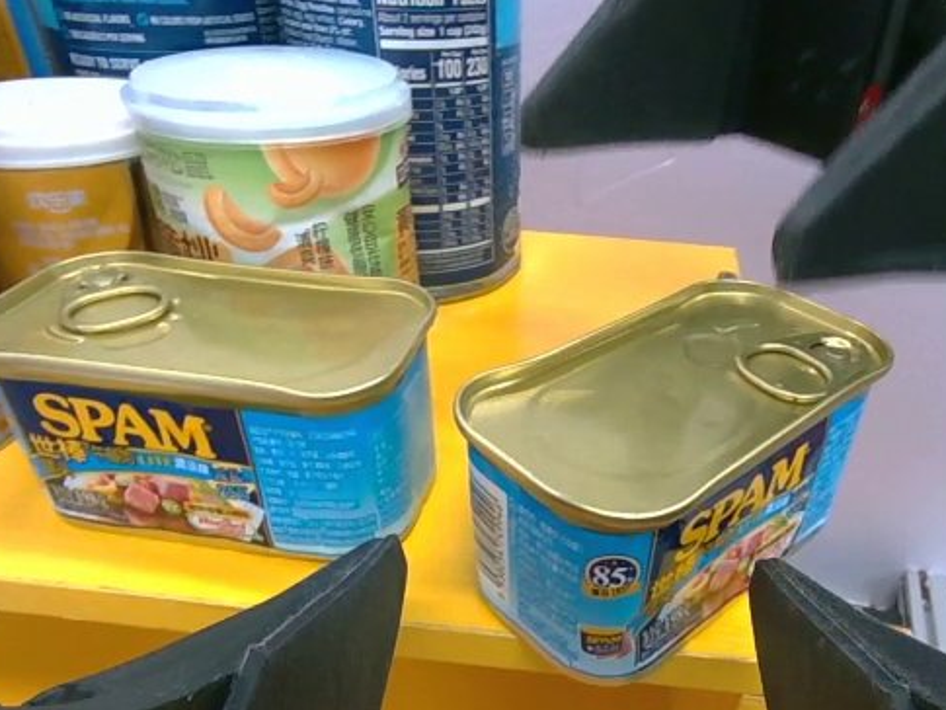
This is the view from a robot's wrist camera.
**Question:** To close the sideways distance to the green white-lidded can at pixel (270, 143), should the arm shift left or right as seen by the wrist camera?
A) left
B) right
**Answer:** A

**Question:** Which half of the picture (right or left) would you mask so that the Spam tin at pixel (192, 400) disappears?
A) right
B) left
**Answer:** B

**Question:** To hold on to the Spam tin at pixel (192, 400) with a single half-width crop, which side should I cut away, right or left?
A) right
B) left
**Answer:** A

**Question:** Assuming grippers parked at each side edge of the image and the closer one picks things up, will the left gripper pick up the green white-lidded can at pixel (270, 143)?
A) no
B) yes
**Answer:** B

